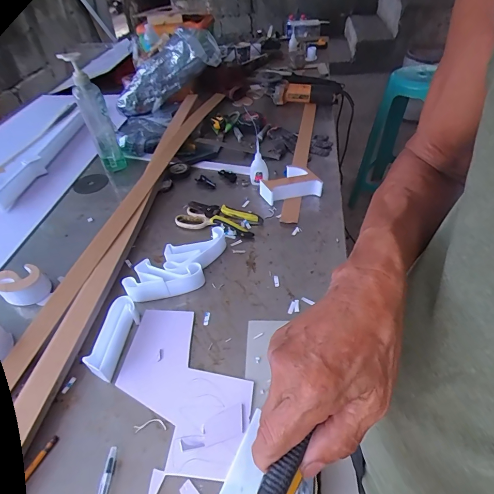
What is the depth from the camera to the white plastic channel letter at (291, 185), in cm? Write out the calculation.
Edge pixels: (259, 193), (322, 181)
Real size across the line of sight ≈ 15.2 cm
Size in the image = √((322 - 259)² + (193 - 181)²) = 64 px
Focal length ≈ 330 px
Distance from the camera = focal length · real size / size in the image = 330 · 15.2 / 64 = 78.4 cm
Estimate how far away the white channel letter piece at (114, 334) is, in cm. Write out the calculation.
Edge pixels: (131, 300), (94, 375)
Real size across the line of sight ≈ 13.2 cm
Size in the image = √((131 - 94)² + (375 - 300)²) = 84 px
Distance from the camera = focal length · real size / size in the image = 330 · 13.2 / 84 = 51.9 cm
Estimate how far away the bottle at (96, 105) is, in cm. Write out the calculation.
Edge pixels: (70, 53), (120, 170)
Real size across the line of sight ≈ 32.7 cm
Size in the image = √((120 - 70)² + (170 - 53)²) = 127 px
Distance from the camera = focal length · real size / size in the image = 330 · 32.7 / 127 = 85.0 cm
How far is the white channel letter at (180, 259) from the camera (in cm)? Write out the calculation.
Edge pixels: (121, 285), (226, 245)
Real size across the line of sight ≈ 21.2 cm
Size in the image = √((226 - 121)² + (285 - 245)²) = 112 px
Distance from the camera = focal length · real size / size in the image = 330 · 21.2 / 112 = 62.5 cm
